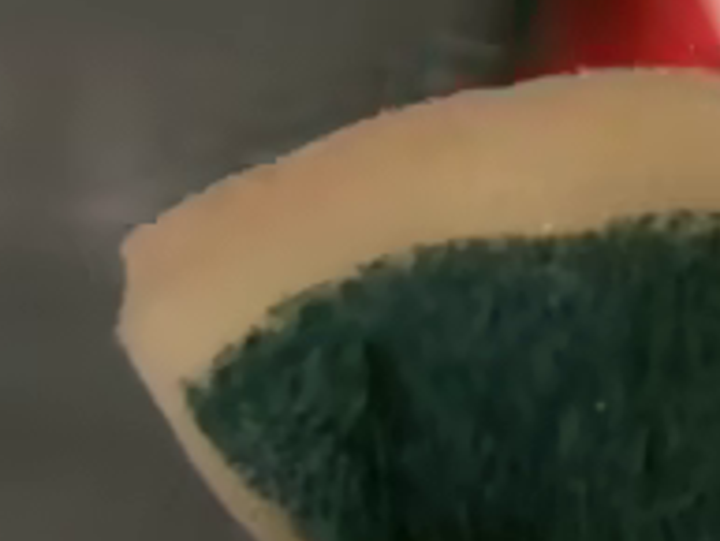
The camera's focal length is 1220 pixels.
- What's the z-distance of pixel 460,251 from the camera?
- About 69 millimeters
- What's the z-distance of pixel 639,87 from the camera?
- About 76 millimeters
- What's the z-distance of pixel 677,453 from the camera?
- About 68 millimeters
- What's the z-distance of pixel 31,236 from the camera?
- About 223 millimeters
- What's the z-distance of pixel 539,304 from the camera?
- About 67 millimeters
